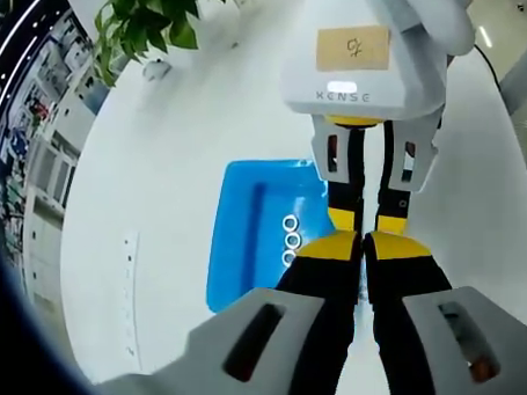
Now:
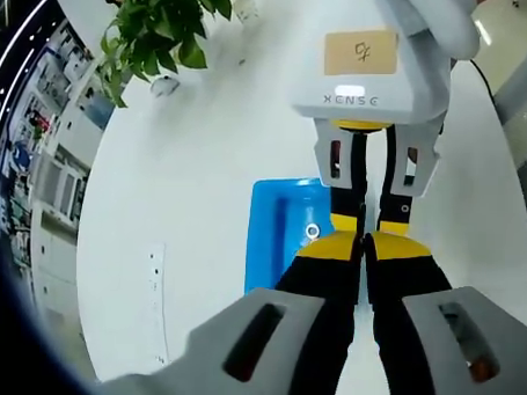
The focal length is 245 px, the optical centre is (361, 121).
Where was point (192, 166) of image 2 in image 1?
[175, 149]
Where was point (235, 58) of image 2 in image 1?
[228, 41]
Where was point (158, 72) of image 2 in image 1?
[146, 49]
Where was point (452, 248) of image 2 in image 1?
[452, 249]
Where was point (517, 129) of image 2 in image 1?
[525, 120]
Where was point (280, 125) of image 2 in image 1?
[267, 108]
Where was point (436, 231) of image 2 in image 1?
[434, 229]
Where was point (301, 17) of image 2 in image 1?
[299, 4]
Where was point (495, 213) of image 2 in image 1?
[502, 210]
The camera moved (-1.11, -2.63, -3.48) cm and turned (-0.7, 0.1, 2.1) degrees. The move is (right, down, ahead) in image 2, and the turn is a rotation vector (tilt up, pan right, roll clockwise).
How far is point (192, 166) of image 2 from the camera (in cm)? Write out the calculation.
Match in image 1: (175, 149)
Lens distortion: too large to triangulate
Estimated depth ≈ 37.0 cm
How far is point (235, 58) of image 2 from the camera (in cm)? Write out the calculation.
Match in image 1: (228, 41)
Lens distortion: too large to triangulate
Estimated depth ≈ 52.7 cm
